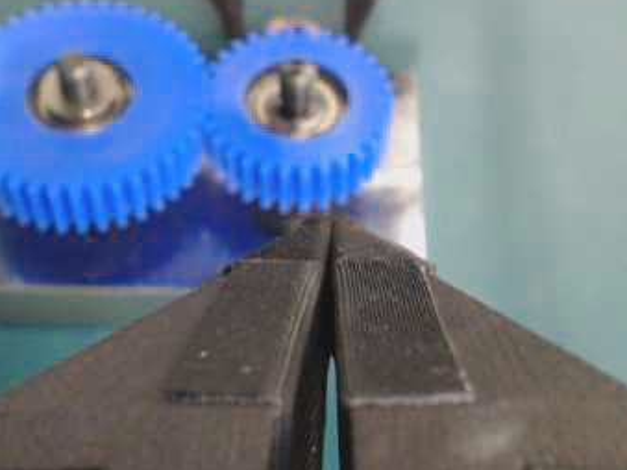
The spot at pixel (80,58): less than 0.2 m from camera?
Nope

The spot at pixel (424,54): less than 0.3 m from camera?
Nope

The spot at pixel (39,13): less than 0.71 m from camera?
Yep

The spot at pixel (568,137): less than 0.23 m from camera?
Nope

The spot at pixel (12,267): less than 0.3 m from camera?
Nope

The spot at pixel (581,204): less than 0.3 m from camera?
Nope

